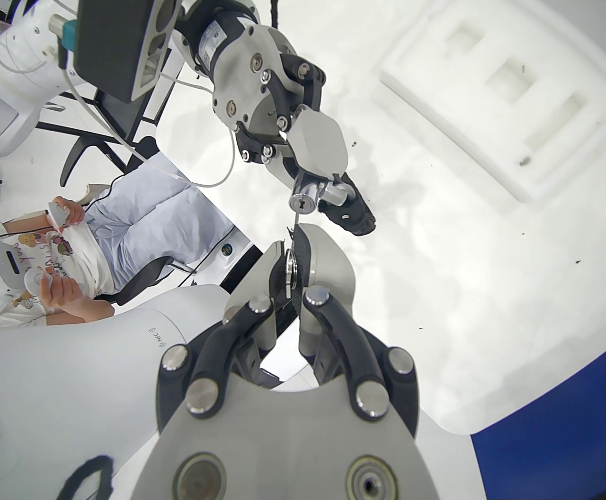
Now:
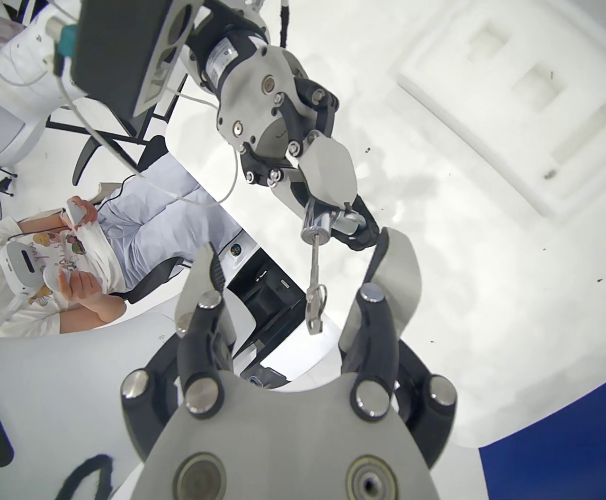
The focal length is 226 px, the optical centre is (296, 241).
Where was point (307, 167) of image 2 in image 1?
[294, 140]
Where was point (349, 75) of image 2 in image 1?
[335, 74]
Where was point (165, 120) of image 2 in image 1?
[155, 123]
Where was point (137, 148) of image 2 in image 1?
[125, 150]
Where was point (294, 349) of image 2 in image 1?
[287, 348]
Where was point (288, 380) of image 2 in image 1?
[281, 381]
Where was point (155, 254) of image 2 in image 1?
[144, 254]
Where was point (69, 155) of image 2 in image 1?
[56, 158]
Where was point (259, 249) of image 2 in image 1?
[252, 246]
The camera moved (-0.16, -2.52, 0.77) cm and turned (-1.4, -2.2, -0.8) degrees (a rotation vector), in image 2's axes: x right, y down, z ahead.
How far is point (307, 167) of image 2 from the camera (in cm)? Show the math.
Same point in image 1: (294, 140)
Lens distortion: small
Without the rotation = (294, 140) rotated by (1.4, 2.2, 0.8) degrees = (304, 133)
Disparity in y = 133 - 167 = -34 px
Pixels from centre = 133 - 241 = -108 px
Depth = (focal length * move down - pixels from centre * move ahead) / disparity = (226 * (-2.52) - (-108) * 0.77) / (-34) = (-569.52 - (-83.16)) / (-34) = -486.36 / (-34) = 14.3 cm
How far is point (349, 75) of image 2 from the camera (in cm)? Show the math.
Same point in image 1: (335, 74)
Lens distortion: too large to triangulate
Depth ≈ 38.4 cm
